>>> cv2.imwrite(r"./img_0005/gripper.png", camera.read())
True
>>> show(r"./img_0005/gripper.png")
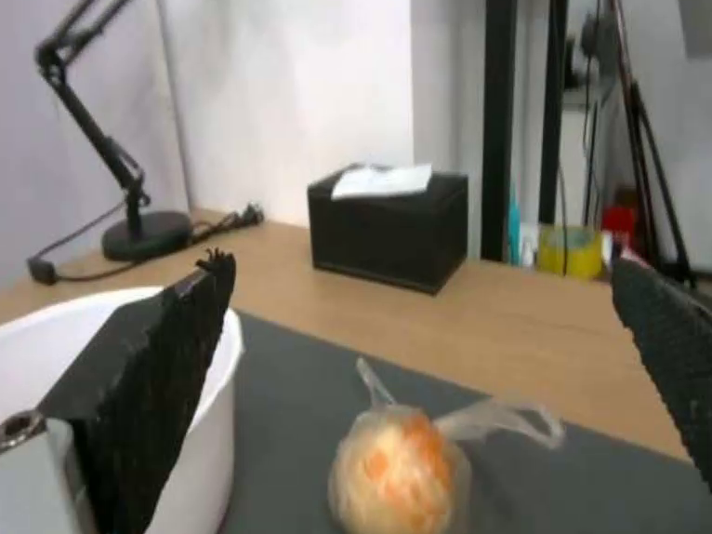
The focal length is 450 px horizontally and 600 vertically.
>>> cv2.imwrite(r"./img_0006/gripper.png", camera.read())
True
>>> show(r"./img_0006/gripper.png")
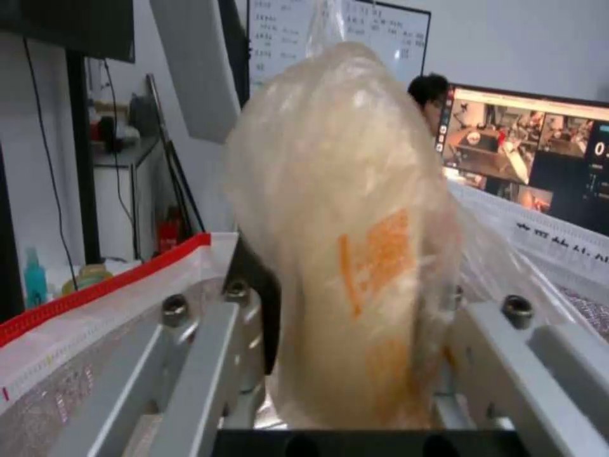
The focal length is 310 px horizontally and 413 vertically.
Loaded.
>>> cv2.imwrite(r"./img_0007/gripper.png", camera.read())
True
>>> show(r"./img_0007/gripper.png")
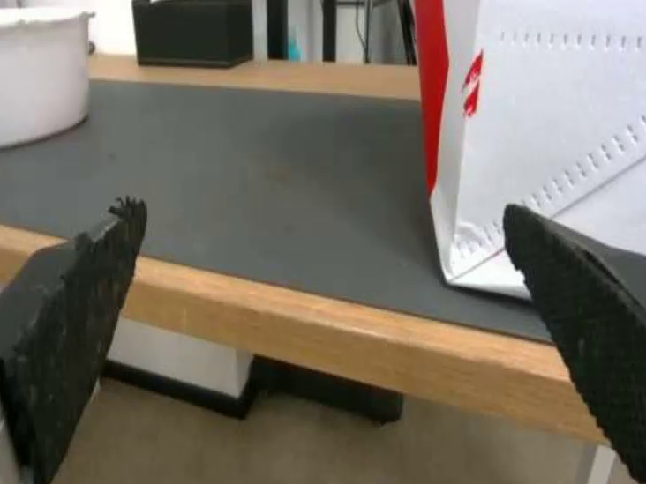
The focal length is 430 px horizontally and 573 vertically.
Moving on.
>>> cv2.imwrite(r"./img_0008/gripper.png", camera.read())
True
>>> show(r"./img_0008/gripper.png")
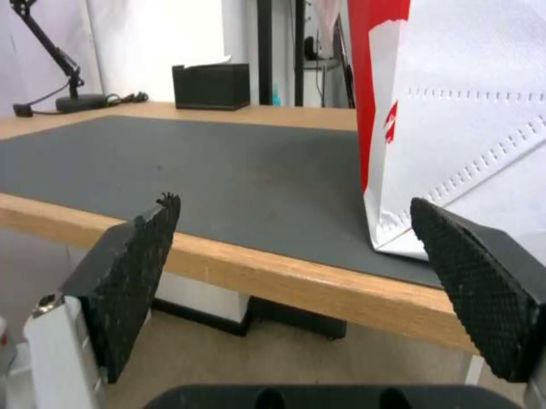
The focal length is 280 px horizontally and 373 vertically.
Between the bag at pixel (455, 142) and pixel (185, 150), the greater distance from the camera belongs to pixel (185, 150).
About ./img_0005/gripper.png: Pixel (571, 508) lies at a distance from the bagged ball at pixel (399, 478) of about 132 millimeters.
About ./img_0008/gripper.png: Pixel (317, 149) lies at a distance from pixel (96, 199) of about 337 millimeters.
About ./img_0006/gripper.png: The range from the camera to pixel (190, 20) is 1370 millimeters.
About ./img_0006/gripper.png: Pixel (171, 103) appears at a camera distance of 2574 millimeters.
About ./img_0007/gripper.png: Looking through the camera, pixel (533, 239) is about 116 millimeters away.
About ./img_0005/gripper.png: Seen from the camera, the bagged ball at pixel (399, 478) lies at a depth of 288 millimeters.
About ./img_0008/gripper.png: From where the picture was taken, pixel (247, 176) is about 395 millimeters away.
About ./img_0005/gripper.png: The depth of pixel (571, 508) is 313 millimeters.
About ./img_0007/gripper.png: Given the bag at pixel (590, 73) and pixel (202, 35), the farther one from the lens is pixel (202, 35).
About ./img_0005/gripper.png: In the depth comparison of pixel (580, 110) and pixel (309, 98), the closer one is pixel (309, 98).
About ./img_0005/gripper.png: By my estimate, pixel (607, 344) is 465 millimeters from the camera.
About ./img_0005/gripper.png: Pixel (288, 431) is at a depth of 411 millimeters.
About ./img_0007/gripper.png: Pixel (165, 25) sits 780 millimeters from the camera.
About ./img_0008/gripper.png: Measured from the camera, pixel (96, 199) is 356 millimeters away.
